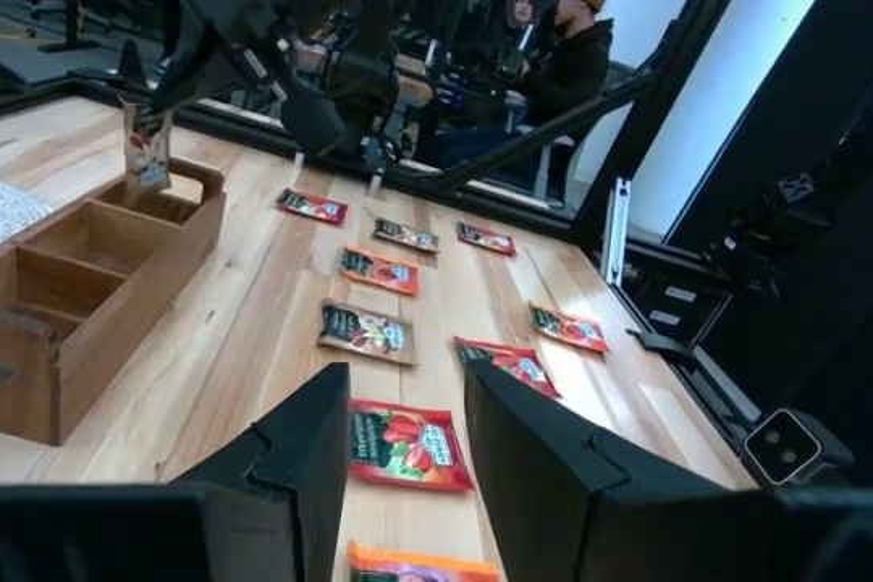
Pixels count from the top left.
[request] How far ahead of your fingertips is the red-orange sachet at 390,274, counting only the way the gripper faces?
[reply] 37.9 centimetres.
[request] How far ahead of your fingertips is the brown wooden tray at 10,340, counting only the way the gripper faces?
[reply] 9.9 centimetres.
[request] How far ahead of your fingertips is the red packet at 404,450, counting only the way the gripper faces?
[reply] 16.0 centimetres.
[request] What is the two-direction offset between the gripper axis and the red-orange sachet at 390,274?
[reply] 1.4 centimetres right and 9.5 centimetres down.
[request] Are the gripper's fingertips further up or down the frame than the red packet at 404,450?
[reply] Up.
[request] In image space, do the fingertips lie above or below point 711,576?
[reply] Above.
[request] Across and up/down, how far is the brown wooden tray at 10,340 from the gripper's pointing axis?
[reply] 15.7 centimetres left and 3.5 centimetres down.
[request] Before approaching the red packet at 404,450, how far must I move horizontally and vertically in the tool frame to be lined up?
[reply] 1.3 centimetres right and 13.3 centimetres down.
